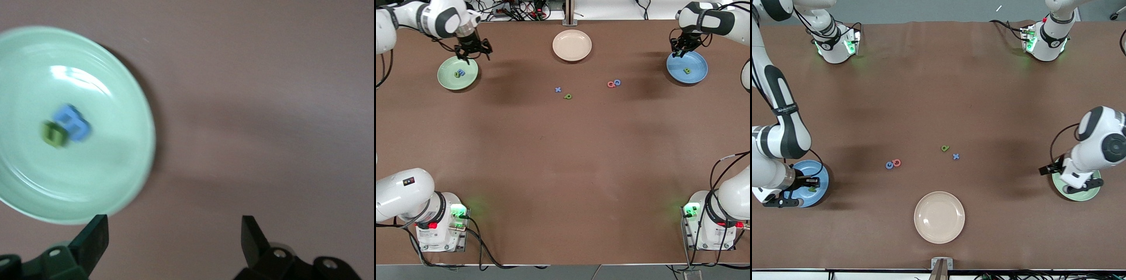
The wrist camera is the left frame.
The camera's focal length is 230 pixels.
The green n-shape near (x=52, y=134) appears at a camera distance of 242mm.
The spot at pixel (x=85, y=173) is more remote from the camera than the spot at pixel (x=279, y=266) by 161mm.
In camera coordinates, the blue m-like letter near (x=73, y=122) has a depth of 241mm.
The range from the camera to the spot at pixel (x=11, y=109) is 241mm.
